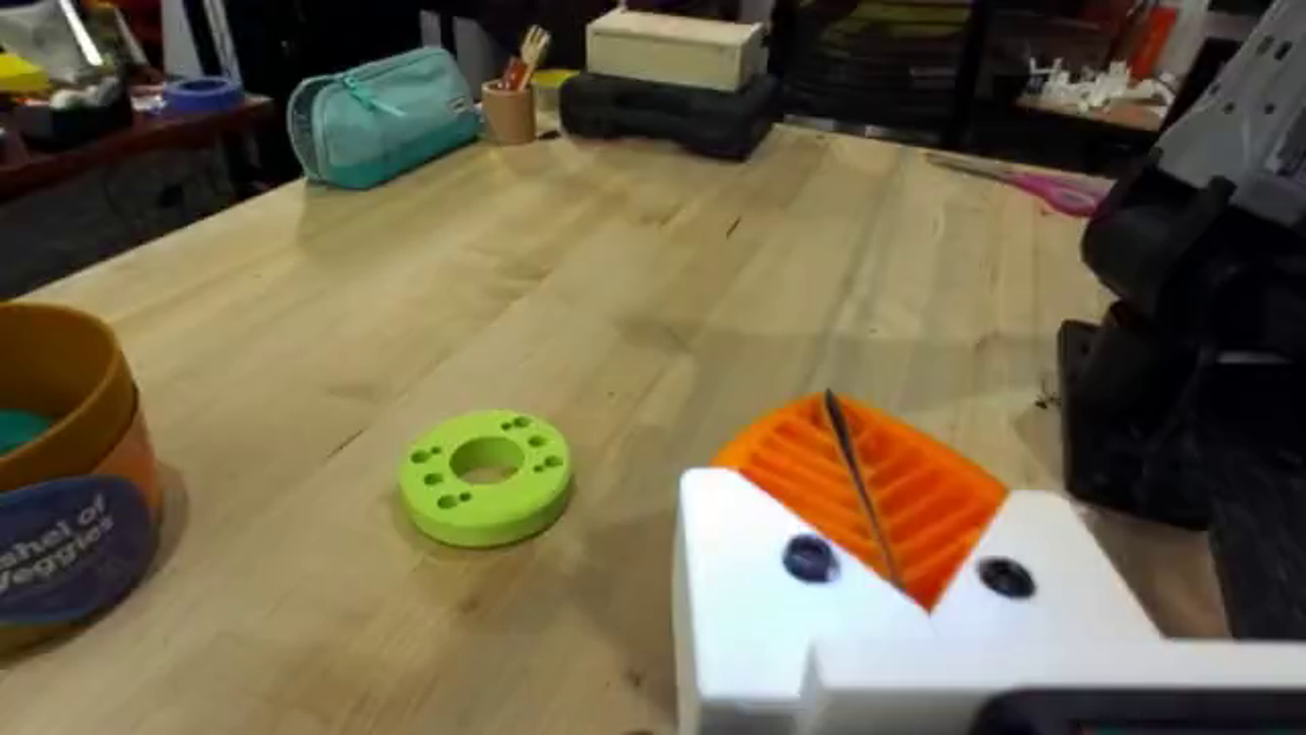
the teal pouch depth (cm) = 73
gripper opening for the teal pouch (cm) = 11
